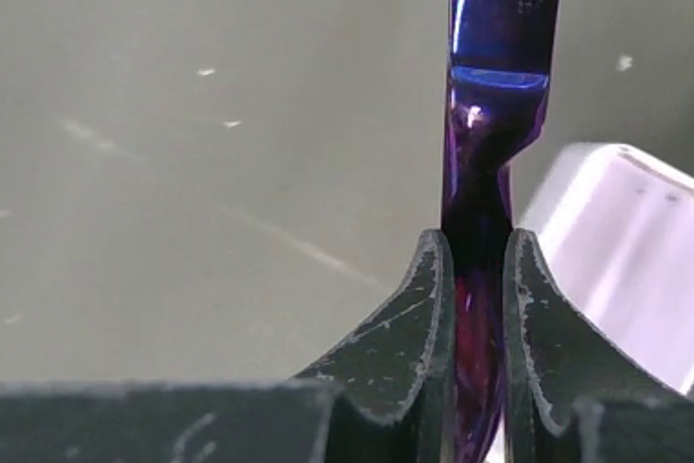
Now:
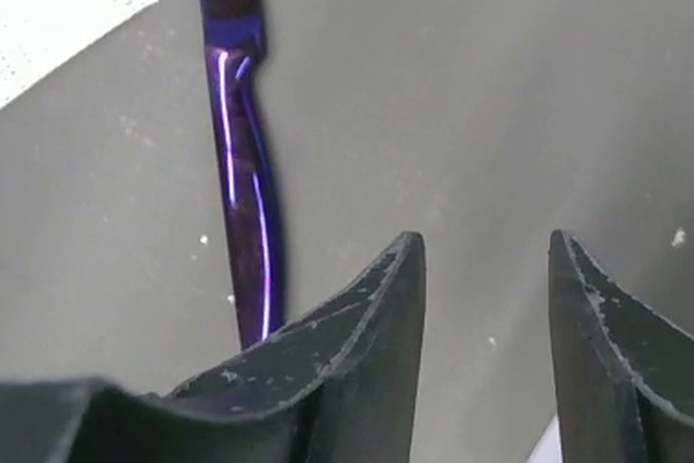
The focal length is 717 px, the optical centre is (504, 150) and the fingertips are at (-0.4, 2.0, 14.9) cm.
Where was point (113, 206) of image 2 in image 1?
[122, 45]
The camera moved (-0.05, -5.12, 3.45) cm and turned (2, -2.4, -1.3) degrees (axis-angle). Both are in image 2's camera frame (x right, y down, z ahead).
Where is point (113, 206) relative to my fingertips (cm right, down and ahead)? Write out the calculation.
Match in image 1: (122, 45)
Lens distortion: small
With the camera's turn undone = (122, 45) rotated by (-2, 2.4, 1.3) degrees = (163, 64)
Shift in y = 64 - 206 = -142 px
Pixels from centre = 64 - 150 = -86 px
Depth = (focal length · move down - pixels from centre · move ahead) / shift = (717 · (-5.12) - (-86) · 3.45) / (-142) = (-3671.04 - (-296.7)) / (-142) = -3374.34 / (-142) = 23.8 cm
Right of the camera ≈ -13.2 cm
Down from the camera ≈ 1.9 cm
From the fingertips = (right, down, depth) - fingertips = (-13.2, 1.9, 23.8) - (-0.4, 2.0, 14.9) = (-12.8, -0.1, 8.9) cm
Would closing now pinch that exact spot? no
